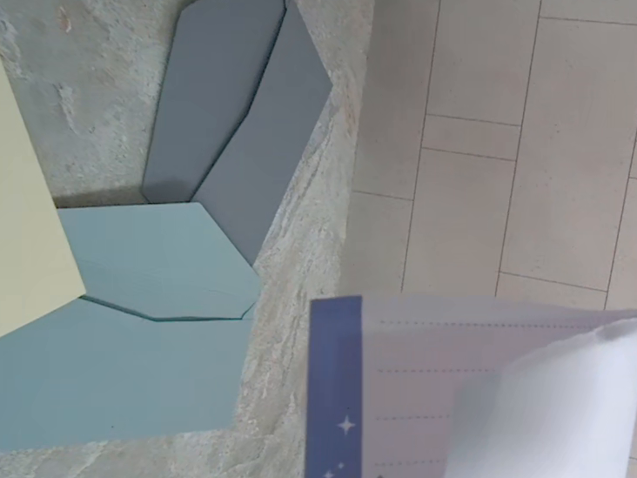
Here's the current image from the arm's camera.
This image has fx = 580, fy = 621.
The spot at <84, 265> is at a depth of 427 millimeters.
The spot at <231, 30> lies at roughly 508 millimeters from the camera.
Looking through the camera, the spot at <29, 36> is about 390 millimeters away.
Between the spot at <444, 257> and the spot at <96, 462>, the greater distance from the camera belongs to the spot at <444, 257>.
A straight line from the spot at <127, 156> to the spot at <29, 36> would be 81 millimeters long.
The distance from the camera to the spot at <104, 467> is 454 millimeters.
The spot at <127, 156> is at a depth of 447 millimeters.
